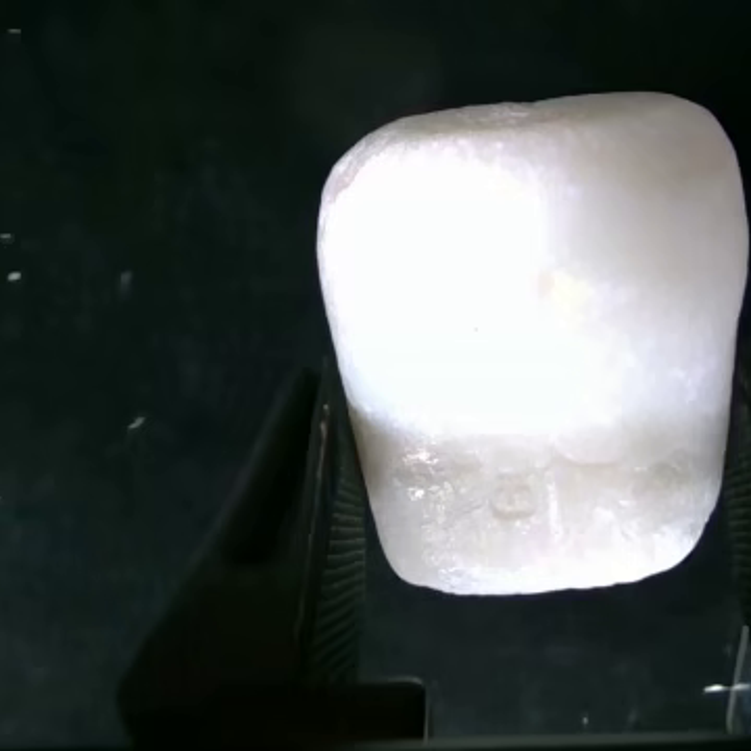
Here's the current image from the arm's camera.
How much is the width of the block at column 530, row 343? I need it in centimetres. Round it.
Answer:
6 cm.
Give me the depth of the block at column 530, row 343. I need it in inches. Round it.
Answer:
4 in.
